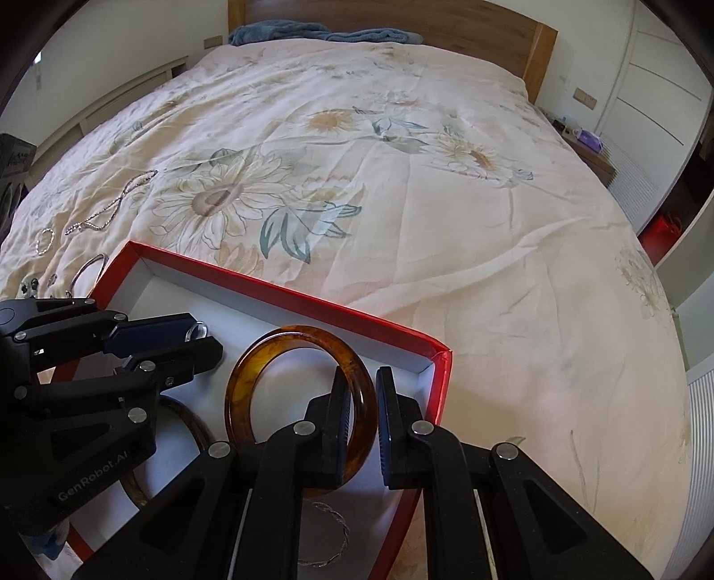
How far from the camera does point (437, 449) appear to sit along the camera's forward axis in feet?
0.222

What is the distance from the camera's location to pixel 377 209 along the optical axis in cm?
20.0

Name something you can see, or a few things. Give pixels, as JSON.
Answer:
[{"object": "amber translucent bangle", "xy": [250, 370]}, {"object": "twisted silver bracelet", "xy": [333, 531]}]

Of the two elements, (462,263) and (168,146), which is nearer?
(462,263)

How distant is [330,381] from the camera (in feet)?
0.438

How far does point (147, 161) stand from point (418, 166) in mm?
360

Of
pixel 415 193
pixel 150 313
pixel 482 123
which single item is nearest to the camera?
pixel 150 313

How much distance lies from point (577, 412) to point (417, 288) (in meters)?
0.135

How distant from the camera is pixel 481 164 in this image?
10.78 inches

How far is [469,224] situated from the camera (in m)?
0.201

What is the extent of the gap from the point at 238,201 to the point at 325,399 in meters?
0.182

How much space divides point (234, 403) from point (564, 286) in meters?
0.236

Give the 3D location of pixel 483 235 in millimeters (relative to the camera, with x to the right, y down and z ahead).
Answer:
(93, -53, 195)

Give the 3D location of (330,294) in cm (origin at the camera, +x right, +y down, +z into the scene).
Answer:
(-1.9, -0.5, 15.6)

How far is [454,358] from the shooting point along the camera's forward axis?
14.6 cm

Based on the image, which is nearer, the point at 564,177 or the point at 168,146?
the point at 168,146

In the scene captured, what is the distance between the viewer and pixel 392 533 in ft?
0.256

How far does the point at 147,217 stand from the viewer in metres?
0.182
